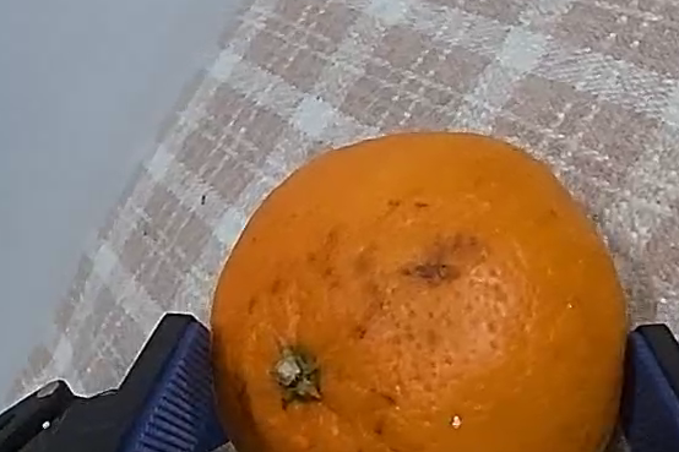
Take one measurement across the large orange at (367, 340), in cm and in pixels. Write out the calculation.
Real size ~ 6.1 cm
Edges: (213, 350), (624, 325)
Size in pixels = sqrt((624 - 213)**2 + (350 - 325)**2) = 412 px
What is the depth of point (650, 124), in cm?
14.3
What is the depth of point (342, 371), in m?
0.094
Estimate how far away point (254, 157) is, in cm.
21.2
